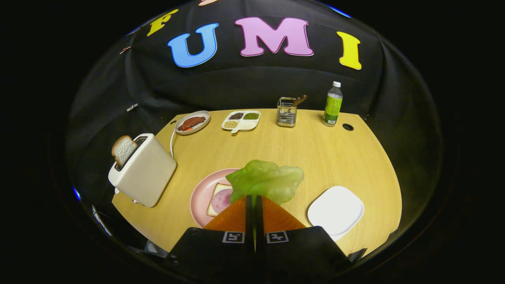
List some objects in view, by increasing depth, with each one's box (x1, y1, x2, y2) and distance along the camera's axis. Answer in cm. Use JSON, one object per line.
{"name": "white divided dish", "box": [307, 186, 364, 241], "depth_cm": 22.9}
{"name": "ham slice", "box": [211, 189, 232, 214], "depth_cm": 25.4}
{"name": "pink plate", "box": [190, 168, 240, 228], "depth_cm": 29.0}
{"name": "bread slice", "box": [206, 183, 232, 217], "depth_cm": 29.1}
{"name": "green bottle", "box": [323, 81, 343, 127], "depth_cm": 39.2}
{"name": "wire basket", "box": [277, 97, 297, 127], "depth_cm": 47.4}
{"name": "white divided dish", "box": [222, 110, 261, 133], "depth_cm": 52.7}
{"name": "cooked meat", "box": [178, 117, 206, 131], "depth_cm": 59.9}

